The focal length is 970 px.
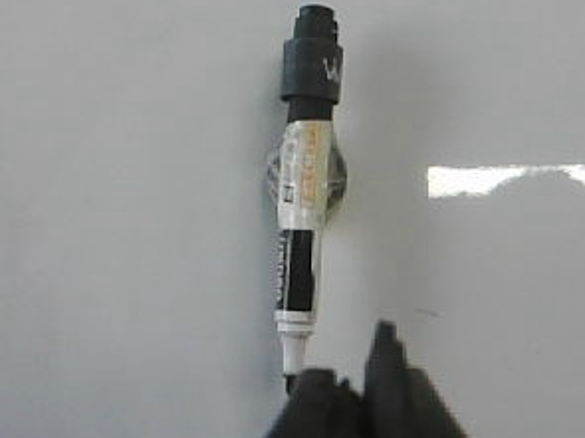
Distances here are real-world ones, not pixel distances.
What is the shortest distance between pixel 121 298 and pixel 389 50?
13.6 centimetres

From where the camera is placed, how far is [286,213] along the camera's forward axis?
1.113ft

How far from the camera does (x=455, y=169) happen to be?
359 millimetres

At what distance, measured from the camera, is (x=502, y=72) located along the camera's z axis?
1.179 feet

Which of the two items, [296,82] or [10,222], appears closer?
[296,82]

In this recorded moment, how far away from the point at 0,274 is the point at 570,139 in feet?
0.709

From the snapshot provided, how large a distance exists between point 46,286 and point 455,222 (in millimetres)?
153

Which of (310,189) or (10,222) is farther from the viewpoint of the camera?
(10,222)

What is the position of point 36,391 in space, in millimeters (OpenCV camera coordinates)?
(-93, 63, 366)

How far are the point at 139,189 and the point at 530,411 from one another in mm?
166

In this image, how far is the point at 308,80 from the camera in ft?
1.107

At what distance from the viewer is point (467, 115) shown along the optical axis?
36.0cm

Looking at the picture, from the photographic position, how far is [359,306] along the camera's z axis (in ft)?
1.180

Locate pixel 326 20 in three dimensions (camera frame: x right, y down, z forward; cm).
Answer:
(1.2, -7.0, 34.2)

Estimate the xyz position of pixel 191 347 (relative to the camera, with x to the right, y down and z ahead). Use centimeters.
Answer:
(-3.7, 4.8, 36.3)

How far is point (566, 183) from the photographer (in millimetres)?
355

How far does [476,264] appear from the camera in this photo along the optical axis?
0.357m

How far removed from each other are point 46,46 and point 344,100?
0.112 m

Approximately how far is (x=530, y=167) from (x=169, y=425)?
16.4 cm

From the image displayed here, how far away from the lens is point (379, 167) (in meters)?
0.362
